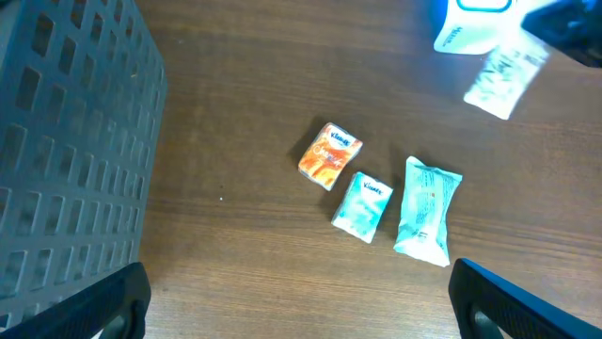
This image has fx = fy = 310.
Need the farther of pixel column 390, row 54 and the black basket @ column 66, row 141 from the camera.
Pixel column 390, row 54 lies farther out.
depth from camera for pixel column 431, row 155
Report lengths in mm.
About 425 millimetres from the camera.
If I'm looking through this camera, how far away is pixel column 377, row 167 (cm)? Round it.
42 centimetres, roughly.
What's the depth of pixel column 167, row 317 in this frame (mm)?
Maybe 374 millimetres.
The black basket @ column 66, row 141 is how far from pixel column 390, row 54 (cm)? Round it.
About 41 centimetres apart.
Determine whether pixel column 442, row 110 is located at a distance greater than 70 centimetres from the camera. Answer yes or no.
no
